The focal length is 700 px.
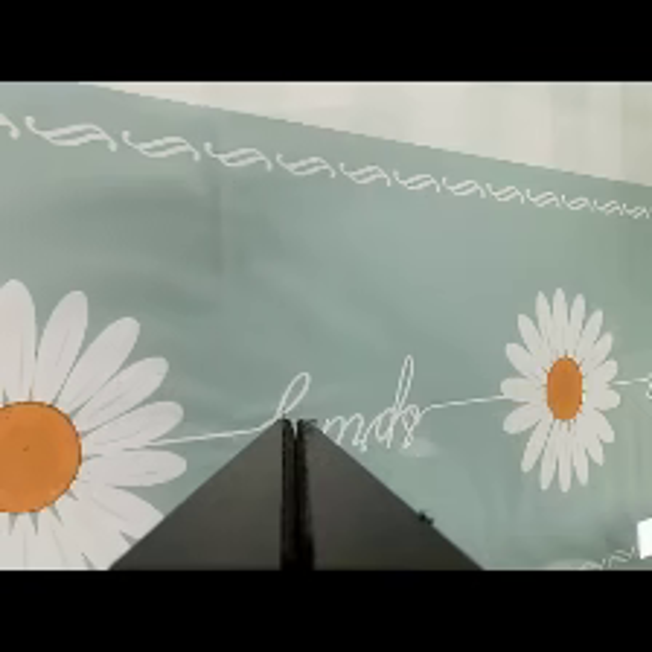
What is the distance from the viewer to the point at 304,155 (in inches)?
12.46

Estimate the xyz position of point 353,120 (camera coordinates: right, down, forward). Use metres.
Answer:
(0.024, -0.104, 0.334)

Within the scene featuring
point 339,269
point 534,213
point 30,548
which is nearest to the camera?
point 30,548

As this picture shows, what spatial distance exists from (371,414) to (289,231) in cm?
9.6

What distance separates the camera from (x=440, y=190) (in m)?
0.369

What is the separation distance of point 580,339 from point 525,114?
142mm

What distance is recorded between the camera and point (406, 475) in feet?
1.148

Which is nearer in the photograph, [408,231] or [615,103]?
[408,231]

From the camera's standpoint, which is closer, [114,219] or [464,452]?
[114,219]

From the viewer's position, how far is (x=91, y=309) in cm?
25.8

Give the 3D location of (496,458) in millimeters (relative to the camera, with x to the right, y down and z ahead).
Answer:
(108, 68, 391)

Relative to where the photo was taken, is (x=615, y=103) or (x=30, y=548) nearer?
(x=30, y=548)

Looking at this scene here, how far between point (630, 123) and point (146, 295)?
37.5 cm

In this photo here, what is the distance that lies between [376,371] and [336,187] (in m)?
0.090

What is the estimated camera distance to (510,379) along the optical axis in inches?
15.72

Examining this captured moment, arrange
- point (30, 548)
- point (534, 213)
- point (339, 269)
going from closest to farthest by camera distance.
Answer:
point (30, 548), point (339, 269), point (534, 213)

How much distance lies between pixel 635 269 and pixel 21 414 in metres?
0.409

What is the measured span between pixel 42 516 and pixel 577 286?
34.1 cm

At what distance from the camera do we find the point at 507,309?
0.399 metres

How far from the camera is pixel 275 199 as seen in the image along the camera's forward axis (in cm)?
30.7

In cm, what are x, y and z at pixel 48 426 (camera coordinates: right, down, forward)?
(-9.1, 3.2, 24.8)

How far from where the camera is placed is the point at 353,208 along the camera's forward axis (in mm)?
333

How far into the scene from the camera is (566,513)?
429 mm
